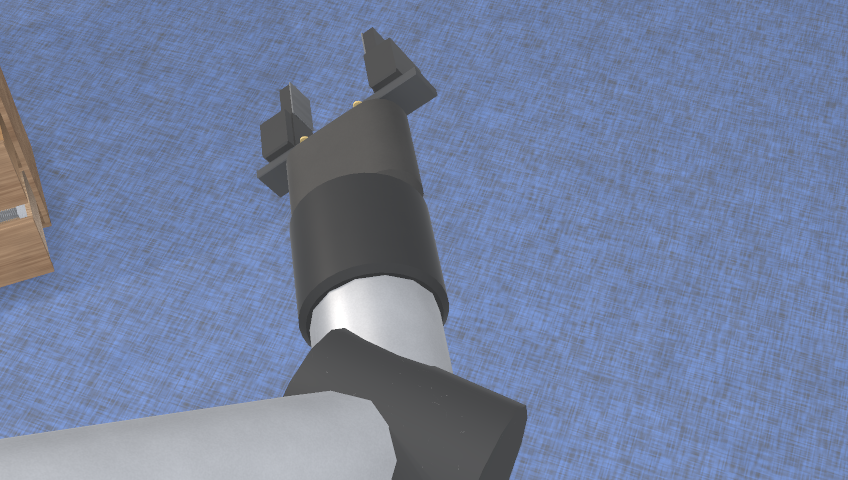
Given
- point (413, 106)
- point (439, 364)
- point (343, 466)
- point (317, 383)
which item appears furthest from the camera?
point (413, 106)

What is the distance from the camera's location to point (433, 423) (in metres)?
0.45

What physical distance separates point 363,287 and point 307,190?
0.09 metres

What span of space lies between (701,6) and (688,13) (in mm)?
35

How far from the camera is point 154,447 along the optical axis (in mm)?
386

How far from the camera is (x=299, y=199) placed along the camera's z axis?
583 millimetres

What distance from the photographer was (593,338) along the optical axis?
192.0 cm

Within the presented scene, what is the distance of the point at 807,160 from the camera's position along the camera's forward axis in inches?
84.44

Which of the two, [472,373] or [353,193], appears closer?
[353,193]

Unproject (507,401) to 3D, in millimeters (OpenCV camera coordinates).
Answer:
(32, 62, 467)

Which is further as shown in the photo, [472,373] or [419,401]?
[472,373]

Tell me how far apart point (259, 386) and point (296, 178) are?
4.307ft

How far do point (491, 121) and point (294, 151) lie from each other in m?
1.61

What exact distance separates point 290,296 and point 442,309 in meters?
1.46

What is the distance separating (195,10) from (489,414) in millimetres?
2052

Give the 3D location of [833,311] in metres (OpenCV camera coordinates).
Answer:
(0.659, 0.115, 1.951)

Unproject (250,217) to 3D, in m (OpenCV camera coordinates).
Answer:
(-0.296, -0.038, 2.068)

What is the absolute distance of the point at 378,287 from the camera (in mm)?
504

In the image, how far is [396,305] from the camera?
498 millimetres

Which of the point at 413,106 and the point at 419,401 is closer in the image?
the point at 419,401

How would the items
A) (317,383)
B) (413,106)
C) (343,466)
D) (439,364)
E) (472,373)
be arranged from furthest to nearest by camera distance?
(472,373) > (413,106) > (439,364) > (317,383) > (343,466)

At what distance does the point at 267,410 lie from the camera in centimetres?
42.6

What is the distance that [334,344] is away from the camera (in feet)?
1.55
